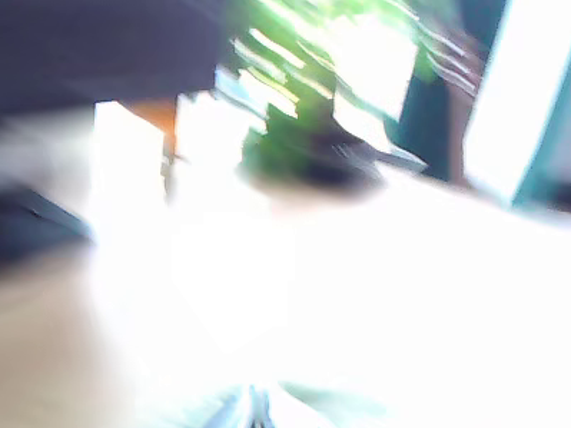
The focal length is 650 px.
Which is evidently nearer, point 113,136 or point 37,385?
point 37,385

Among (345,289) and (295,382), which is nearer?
(295,382)

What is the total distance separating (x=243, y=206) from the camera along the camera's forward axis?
708 millimetres

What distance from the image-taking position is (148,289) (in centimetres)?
50.8

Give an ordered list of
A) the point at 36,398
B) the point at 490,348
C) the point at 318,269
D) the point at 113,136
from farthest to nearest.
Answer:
the point at 113,136
the point at 318,269
the point at 490,348
the point at 36,398

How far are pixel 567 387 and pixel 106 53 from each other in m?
0.447

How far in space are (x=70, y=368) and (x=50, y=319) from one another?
2.35 inches

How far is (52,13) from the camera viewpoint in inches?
20.08

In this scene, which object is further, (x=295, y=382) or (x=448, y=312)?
(x=448, y=312)

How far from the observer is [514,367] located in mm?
487

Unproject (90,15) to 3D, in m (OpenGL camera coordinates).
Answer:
(-0.160, 0.163, -0.537)

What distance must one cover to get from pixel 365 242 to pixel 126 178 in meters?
0.280

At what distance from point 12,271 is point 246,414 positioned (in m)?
0.439

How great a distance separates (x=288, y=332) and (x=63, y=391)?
17.3cm

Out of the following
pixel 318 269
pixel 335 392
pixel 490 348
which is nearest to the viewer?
pixel 335 392

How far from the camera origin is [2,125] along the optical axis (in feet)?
1.673

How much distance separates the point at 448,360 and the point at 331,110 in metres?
0.450

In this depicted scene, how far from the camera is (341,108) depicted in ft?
2.861

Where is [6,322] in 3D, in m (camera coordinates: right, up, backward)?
(-0.194, -0.075, -0.435)

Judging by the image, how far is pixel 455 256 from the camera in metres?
0.665

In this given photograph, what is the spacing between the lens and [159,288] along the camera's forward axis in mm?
514

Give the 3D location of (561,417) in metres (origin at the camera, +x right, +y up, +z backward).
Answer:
(0.182, -0.135, -0.437)

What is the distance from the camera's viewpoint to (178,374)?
1.358 feet
